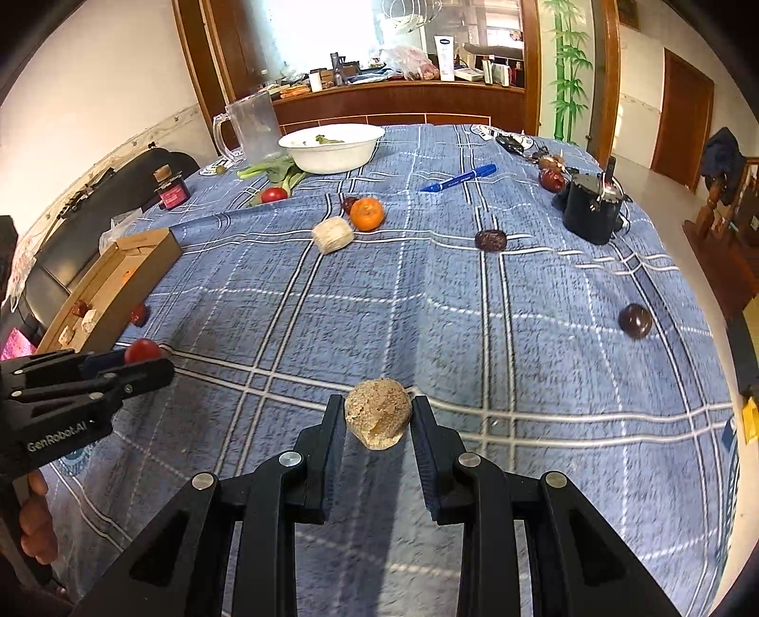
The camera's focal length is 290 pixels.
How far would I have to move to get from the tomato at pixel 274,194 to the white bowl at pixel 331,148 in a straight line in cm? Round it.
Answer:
About 9 cm.
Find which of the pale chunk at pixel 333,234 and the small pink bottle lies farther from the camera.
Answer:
The small pink bottle.
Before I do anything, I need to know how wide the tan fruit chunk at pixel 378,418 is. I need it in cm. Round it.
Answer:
About 3 cm.
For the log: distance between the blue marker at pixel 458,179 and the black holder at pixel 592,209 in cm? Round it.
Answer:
About 17 cm.
